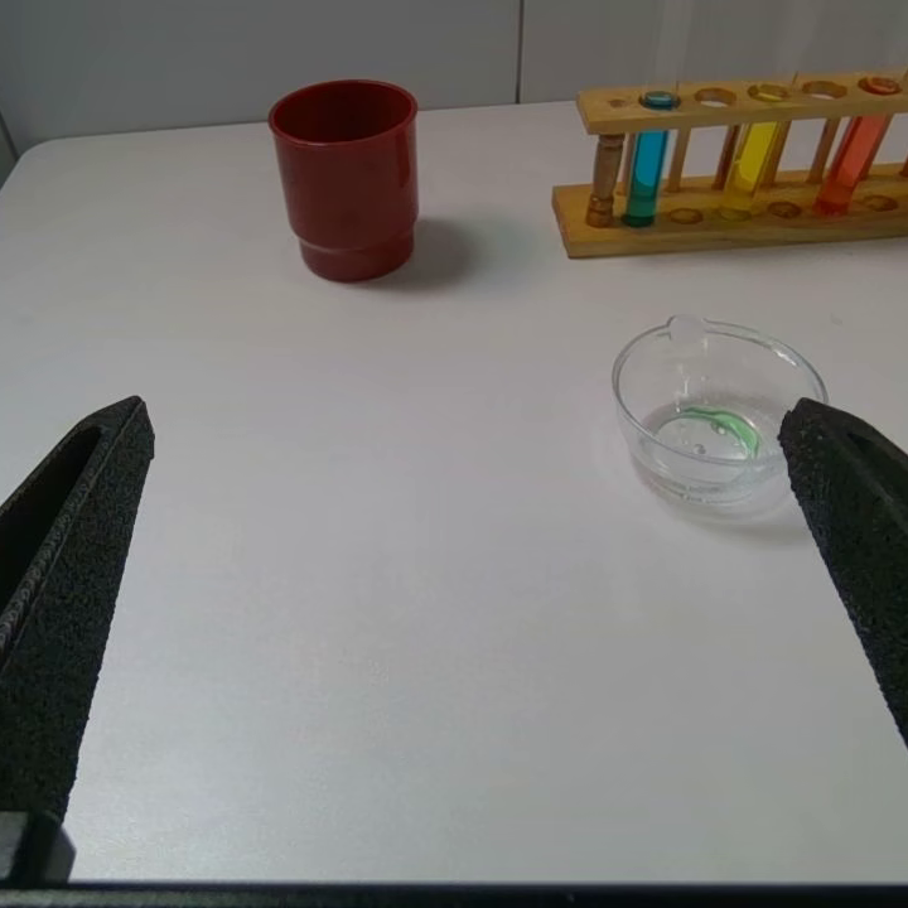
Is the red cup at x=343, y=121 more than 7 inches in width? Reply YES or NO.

NO.

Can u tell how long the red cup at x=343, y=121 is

~5 inches.

